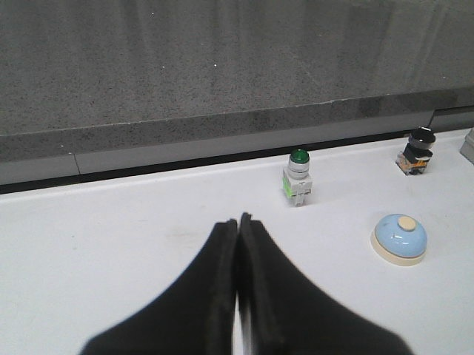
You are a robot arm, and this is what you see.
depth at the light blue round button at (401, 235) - 426 mm.
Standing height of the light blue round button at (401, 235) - 43 mm.
